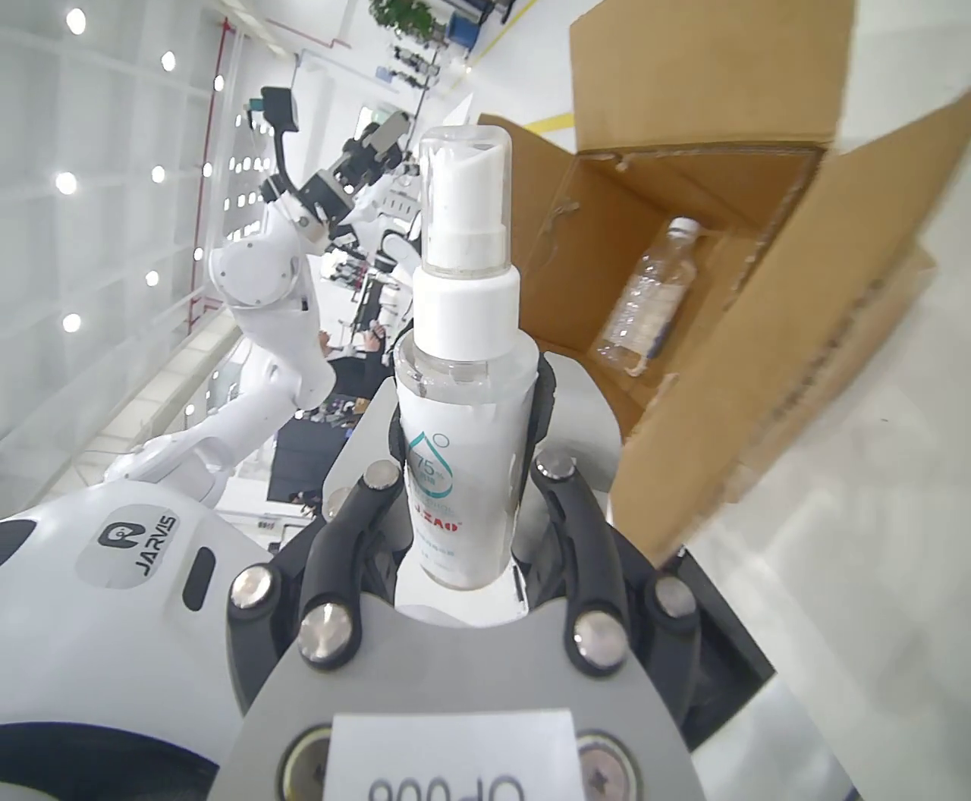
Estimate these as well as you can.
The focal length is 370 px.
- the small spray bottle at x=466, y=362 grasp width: 1.5 inches
